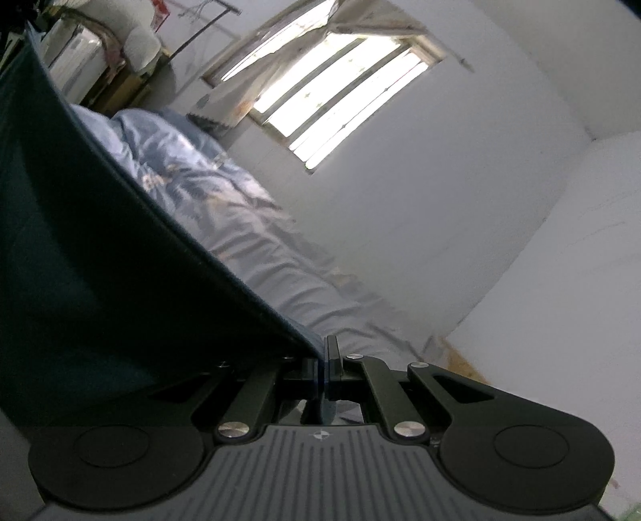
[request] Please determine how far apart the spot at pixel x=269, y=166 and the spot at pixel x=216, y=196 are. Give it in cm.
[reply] 52.5 centimetres
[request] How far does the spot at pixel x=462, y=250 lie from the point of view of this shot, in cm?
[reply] 149.5 centimetres
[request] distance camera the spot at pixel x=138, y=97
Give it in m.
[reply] 1.259 metres
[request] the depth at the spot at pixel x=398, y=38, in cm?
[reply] 140.8 centimetres
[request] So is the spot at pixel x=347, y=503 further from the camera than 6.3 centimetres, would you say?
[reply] No
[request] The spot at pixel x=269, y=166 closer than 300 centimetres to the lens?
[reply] Yes
